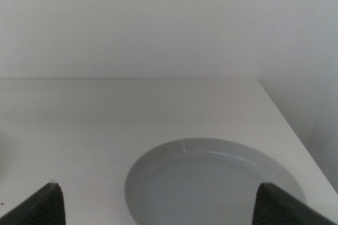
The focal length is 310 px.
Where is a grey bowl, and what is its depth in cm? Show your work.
Location: (215, 189)
Opposite edges: (124, 193), (303, 193)
Apparent size = 303 - 124 = 179 px
Actual size ≈ 18.9 cm
Depth = focal length × actual size / apparent size = 310 × 18.9 / 179 = 32.7 cm
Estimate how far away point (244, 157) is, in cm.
38.9
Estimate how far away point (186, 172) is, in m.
0.377
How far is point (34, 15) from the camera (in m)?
0.566
